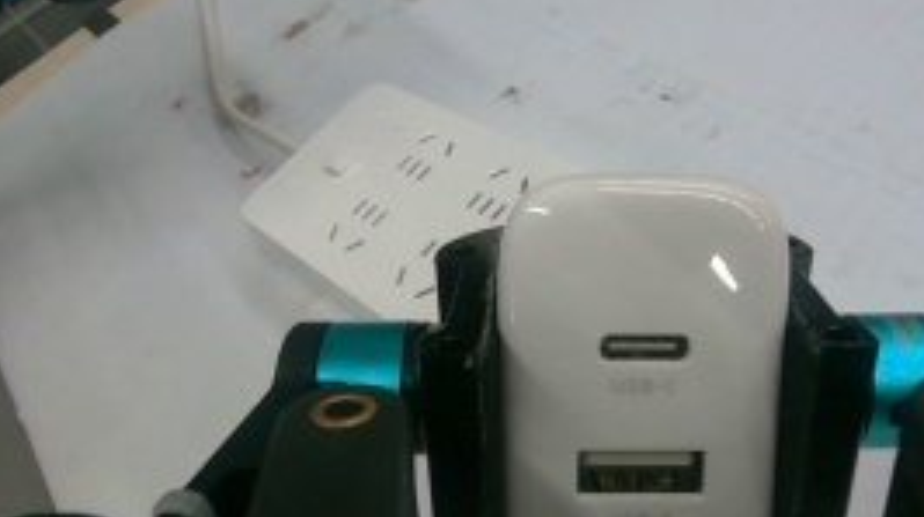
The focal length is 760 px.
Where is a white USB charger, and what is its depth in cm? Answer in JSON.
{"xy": [644, 400], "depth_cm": 9.3}
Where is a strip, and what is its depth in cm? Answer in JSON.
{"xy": [387, 202], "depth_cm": 29.3}
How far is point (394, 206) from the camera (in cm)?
29.1
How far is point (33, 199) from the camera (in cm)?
42.5
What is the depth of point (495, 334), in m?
0.092
